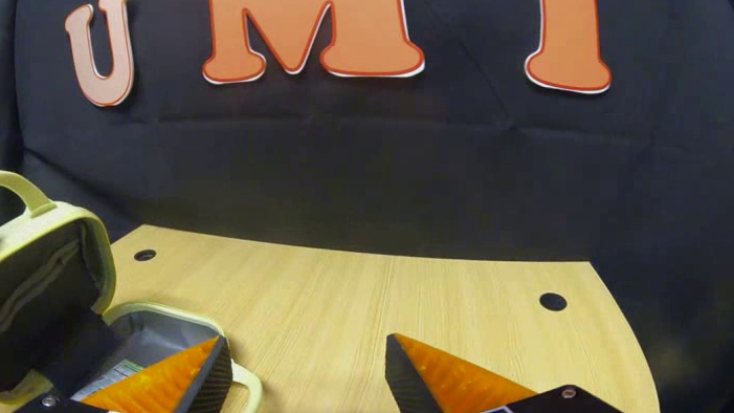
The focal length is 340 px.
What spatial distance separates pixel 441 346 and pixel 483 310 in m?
0.110

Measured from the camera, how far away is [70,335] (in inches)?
10.17

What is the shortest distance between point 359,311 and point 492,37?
19.62 inches

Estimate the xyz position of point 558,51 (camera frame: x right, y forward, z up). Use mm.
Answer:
(293, 380, 243)

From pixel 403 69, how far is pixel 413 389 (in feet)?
1.438

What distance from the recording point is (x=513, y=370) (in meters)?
0.384

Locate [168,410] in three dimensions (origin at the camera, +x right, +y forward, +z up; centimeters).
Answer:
(-5.9, 7.5, -7.6)

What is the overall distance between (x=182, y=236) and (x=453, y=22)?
70.6cm

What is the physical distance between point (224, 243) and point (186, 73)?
0.396 m

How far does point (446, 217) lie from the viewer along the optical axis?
566 millimetres

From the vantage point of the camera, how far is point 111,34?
434mm

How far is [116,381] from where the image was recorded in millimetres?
287

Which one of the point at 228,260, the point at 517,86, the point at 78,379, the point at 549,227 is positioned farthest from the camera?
the point at 228,260

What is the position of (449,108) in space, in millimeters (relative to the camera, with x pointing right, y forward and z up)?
(124, 458, 157)

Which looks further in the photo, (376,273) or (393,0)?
(376,273)

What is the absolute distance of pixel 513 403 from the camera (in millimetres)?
83

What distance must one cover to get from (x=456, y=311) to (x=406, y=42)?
1.505ft

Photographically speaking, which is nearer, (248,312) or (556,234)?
(248,312)

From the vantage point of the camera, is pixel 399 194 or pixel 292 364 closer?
pixel 292 364

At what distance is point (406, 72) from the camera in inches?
17.21

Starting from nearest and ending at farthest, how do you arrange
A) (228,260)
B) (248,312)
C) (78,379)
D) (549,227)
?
(78,379) → (248,312) → (549,227) → (228,260)

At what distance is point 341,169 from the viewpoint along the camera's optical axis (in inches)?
21.23

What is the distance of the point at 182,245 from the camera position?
632 millimetres
